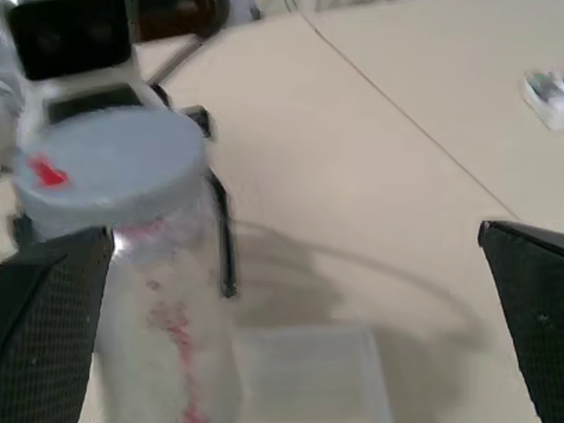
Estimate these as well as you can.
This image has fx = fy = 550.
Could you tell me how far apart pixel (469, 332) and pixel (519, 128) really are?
I'd say 235 millimetres.
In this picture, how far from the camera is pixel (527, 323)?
It's 88 millimetres away.
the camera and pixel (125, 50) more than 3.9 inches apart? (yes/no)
yes
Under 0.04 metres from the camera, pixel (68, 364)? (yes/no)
no
